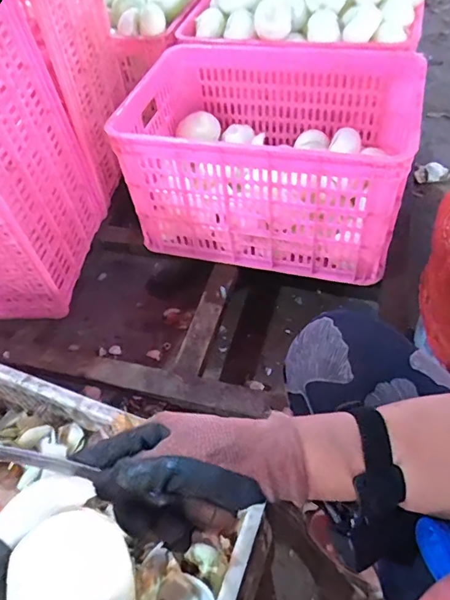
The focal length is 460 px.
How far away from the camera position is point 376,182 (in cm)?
72.5

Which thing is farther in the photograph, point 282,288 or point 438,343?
point 282,288

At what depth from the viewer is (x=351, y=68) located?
37.80 inches

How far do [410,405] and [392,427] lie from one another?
0.094ft

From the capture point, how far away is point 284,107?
1.034 metres

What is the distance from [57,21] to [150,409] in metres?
0.715

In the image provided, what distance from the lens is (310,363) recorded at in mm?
419

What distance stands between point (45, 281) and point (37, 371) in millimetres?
171

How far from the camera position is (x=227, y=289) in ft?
3.106

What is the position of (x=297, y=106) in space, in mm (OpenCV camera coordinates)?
(160, -431, 1029)

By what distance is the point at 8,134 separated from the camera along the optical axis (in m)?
0.704

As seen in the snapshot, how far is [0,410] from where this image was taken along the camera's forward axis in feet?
2.607

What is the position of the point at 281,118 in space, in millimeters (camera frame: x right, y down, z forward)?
(130, -414, 1056)

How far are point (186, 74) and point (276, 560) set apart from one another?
95.5 cm

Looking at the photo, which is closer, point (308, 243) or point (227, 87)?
point (308, 243)

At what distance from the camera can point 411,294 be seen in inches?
36.84

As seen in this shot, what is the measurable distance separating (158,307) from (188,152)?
41.3cm

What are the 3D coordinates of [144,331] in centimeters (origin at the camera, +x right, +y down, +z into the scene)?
(-18.1, 7.1, 104.4)

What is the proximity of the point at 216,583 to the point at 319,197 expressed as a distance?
58.7 cm

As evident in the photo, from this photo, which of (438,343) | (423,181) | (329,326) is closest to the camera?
(329,326)

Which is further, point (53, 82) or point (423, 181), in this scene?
point (423, 181)

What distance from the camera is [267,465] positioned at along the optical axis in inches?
12.34

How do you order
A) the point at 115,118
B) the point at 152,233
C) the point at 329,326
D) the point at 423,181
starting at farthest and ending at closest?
the point at 423,181, the point at 152,233, the point at 115,118, the point at 329,326
